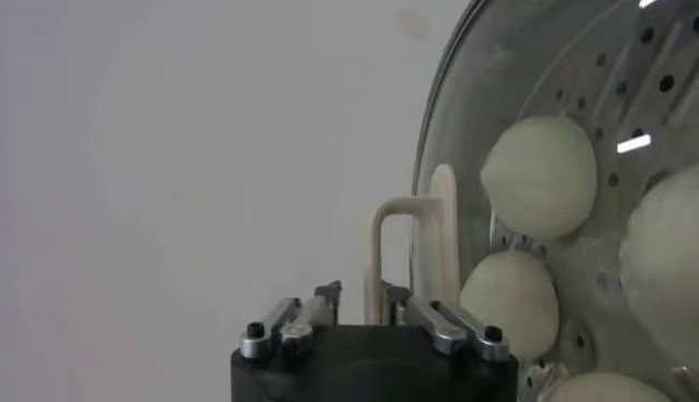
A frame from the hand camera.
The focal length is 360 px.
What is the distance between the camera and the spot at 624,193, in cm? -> Approximately 19 cm.
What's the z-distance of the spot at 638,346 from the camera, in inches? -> Approximately 7 in.
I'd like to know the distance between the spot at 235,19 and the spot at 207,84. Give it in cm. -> Approximately 11 cm.
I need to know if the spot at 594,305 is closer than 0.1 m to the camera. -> No.
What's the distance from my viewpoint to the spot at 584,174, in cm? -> Approximately 20 cm.
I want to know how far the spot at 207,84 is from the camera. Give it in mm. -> Approximately 528 mm.
